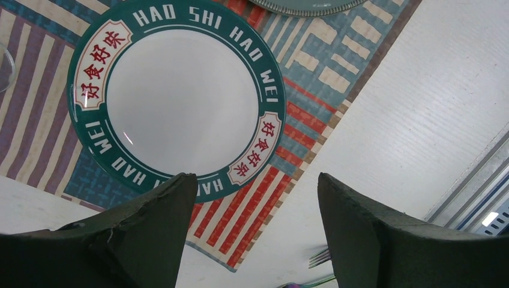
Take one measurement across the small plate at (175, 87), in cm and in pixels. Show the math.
Real span ≈ 19.8 cm
Opposite edges: (68, 101), (285, 101)
Span in pixels = 285 − 68 = 217 px
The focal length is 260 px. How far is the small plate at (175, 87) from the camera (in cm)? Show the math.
Depth = focal length × real span ÷ span in pixels = 260 × 19.8 ÷ 217 = 23.7 cm
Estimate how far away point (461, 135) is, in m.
0.312
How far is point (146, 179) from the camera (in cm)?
27.4
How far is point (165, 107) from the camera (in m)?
0.258
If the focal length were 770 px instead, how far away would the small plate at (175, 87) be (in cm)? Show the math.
Depth = focal length × real span ÷ span in pixels = 770 × 19.8 ÷ 217 = 70.3 cm
